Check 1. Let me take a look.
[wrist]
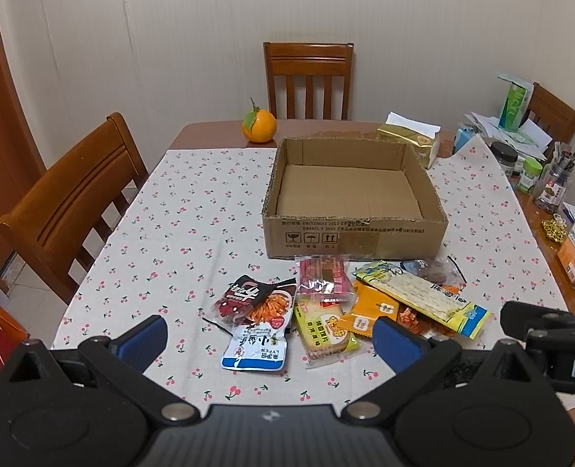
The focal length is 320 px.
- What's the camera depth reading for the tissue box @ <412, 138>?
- 24.7 inches
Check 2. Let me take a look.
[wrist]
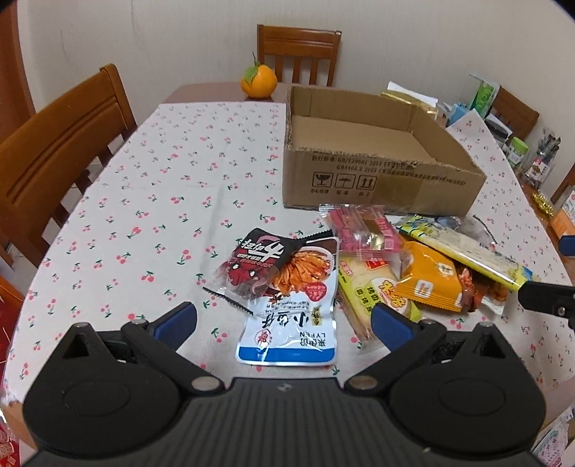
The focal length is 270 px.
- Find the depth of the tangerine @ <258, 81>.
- 19.5 inches
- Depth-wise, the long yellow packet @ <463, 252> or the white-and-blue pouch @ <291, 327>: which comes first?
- The white-and-blue pouch
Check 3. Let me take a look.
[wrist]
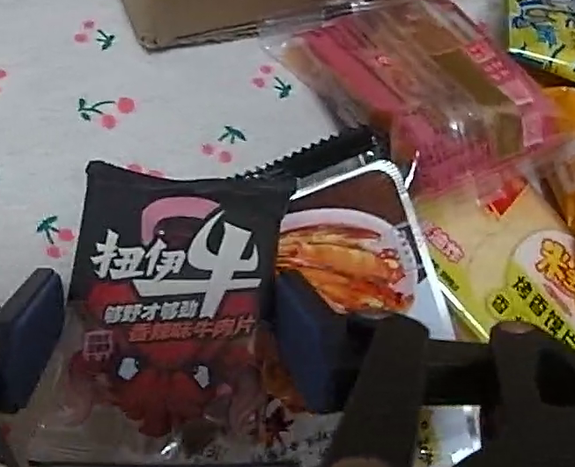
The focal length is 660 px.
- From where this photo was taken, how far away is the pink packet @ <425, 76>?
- 7.5 inches
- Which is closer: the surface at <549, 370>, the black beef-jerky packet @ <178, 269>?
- The surface at <549, 370>
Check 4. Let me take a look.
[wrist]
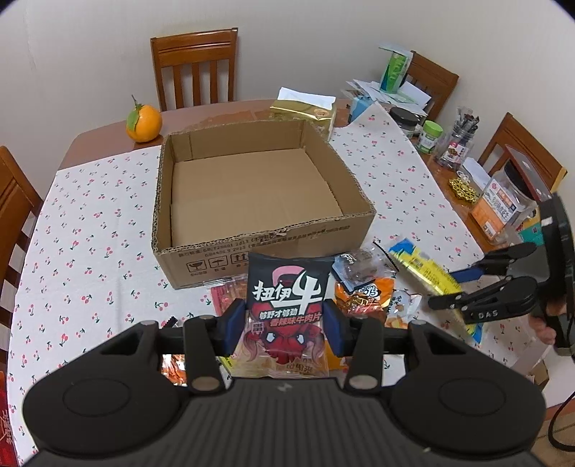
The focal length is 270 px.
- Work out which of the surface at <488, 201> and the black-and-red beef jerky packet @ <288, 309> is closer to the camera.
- The black-and-red beef jerky packet @ <288, 309>
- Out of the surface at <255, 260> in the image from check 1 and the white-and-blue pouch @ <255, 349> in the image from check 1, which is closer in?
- The white-and-blue pouch @ <255, 349> in the image from check 1
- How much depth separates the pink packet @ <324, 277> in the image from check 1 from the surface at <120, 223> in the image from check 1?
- 5.4 inches
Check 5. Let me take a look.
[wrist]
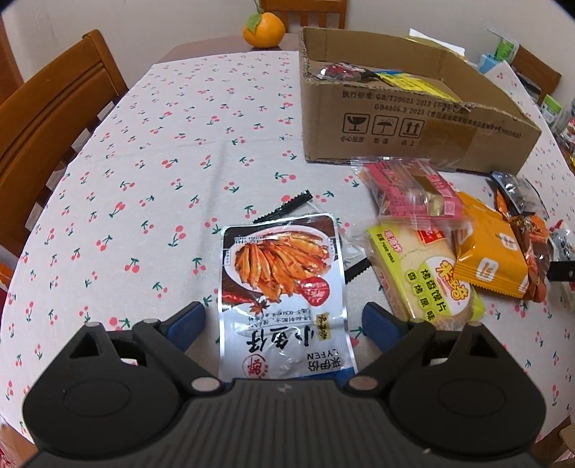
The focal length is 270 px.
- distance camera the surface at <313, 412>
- 2.0 inches
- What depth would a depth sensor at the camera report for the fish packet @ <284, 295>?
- 6.3 inches
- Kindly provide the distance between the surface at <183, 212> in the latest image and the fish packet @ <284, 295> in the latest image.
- 4.1 inches
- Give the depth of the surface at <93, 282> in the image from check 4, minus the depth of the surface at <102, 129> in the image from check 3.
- 4.0 inches
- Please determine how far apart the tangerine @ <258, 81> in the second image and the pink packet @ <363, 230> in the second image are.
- 17.2 inches
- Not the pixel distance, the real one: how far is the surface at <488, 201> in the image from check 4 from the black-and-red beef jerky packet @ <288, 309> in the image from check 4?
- 18.6 inches
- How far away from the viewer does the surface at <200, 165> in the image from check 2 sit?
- 13.8 inches
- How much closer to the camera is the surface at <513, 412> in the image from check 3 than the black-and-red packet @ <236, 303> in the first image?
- 11.6 inches
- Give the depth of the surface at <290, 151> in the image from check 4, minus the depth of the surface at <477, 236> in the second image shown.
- 7.6 inches
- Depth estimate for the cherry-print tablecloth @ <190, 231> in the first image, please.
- 19.8 inches
